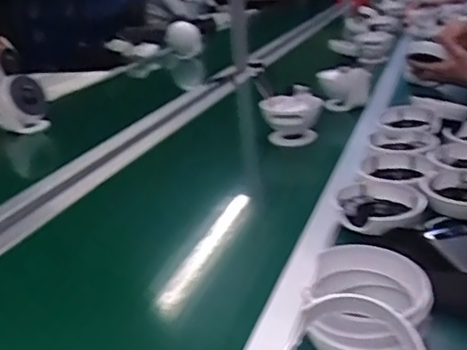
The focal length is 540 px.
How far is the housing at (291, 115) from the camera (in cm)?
106.8
